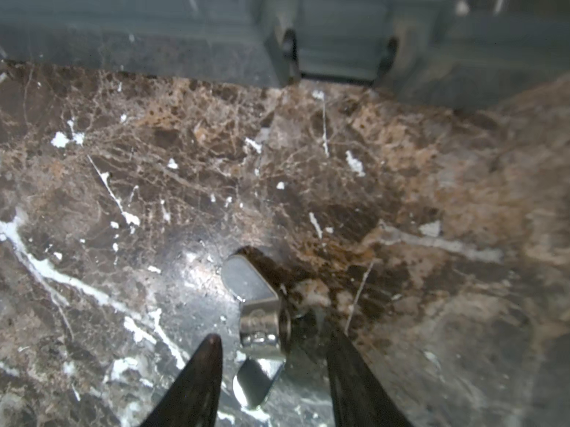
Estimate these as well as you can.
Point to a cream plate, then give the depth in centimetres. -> Not found.
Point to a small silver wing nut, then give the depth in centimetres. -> x=261, y=322, 9.0 centimeters
